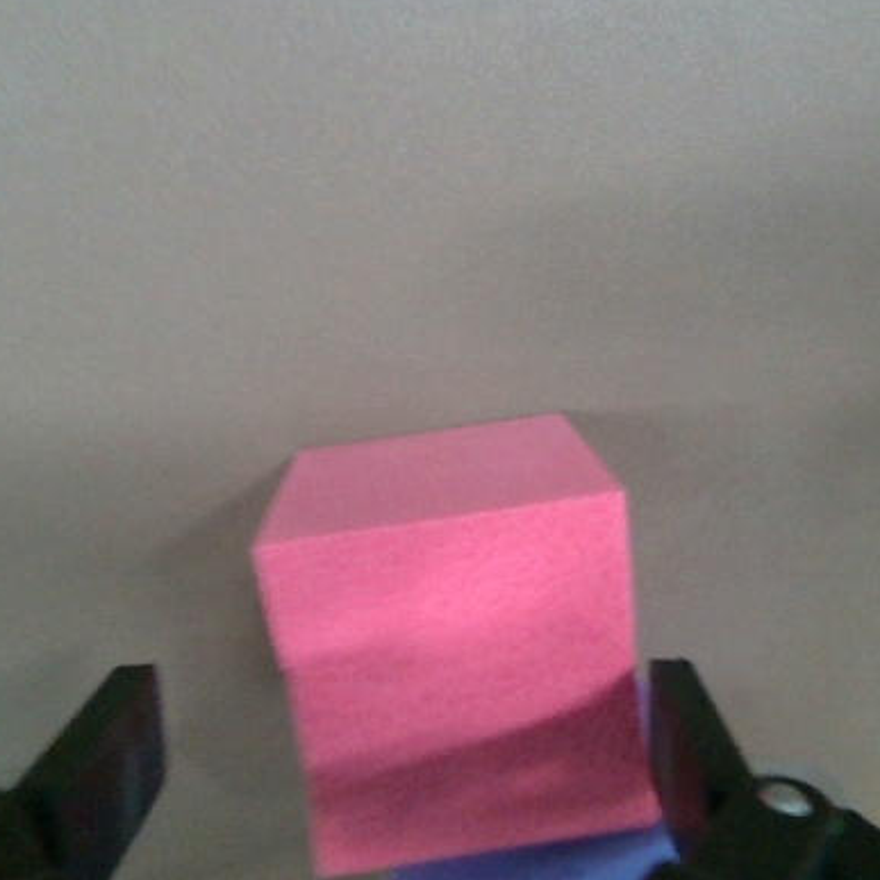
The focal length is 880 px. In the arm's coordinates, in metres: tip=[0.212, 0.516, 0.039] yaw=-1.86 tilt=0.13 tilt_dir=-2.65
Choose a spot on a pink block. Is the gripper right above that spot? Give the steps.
Pink block: at (451, 631)
Spot straight below the gripper: (409, 678)
Gap right in the image ≈ 0.007 m
Gap up in the image ≈ 0.019 m
Image right, in the arm's axes = (cos(yaw), sin(yaw)) = (cos(-1.86), sin(-1.86)) = (-0.285, -0.958)
Image up, in the arm's axes = (-sin(yaw), cos(yaw)) = (0.958, -0.285)
Move = gap right · image right + gap up · image up = 0.007 · (-0.285, -0.958) + 0.019 · (0.958, -0.285) = (0.016, -0.012) m
New position = tip + move = (0.212, 0.516) + (0.016, -0.012) = (0.228, 0.504) m
Length of the move = √(0.016² + (-0.012)²) = 0.02000 m
Lined up (within 0.02 m)? 0.02000 ≥ 0.02, so no
